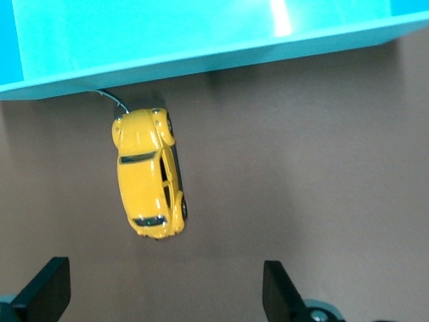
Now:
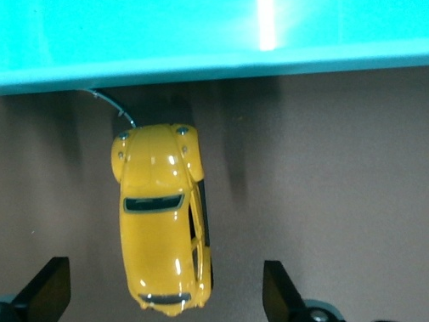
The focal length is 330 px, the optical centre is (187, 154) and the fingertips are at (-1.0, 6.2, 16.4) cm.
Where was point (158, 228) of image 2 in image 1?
[140, 172]
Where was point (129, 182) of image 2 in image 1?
[123, 146]
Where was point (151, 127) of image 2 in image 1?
[137, 111]
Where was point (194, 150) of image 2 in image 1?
[165, 123]
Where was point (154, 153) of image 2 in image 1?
[137, 126]
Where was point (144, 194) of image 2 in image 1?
[132, 153]
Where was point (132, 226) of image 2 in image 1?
[125, 173]
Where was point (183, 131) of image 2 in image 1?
[156, 111]
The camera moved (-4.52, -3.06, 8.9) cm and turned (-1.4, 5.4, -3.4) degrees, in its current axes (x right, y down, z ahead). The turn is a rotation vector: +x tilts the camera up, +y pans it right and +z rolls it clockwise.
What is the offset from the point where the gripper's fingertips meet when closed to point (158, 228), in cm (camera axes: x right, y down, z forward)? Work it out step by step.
In image 1: (140, 172)
Lens distortion: small
Without the rotation = (140, 172) rotated by (1.4, -5.4, 3.4) degrees = (107, 160)
Disparity in y = 160 - 228 = -68 px
Pixels from centre = 160 - 154 = 6 px
Depth = (focal length × move down - pixels from centre × move ahead) / disparity = (330 × (-3.06) - 6 × 8.9) / (-68) = (-1009.8 - 53.4) / (-68) = -1063.2 / (-68) = 15.6 cm
Right of the camera = (x - centre x) × depth / focal length = (158 - 187) × 15.6 / 330 = -1.4 cm
Down from the camera = (y - centre y) × depth / focal length = (228 - 154) × 15.6 / 330 = 3.5 cm
From the fingertips = (right, down, depth) - fingertips = (-1.4, 3.5, 15.6) - (-1.0, 6.2, 16.4) = (-0.4, -2.7, -0.8) cm
Is that point where the fingertips would close? no
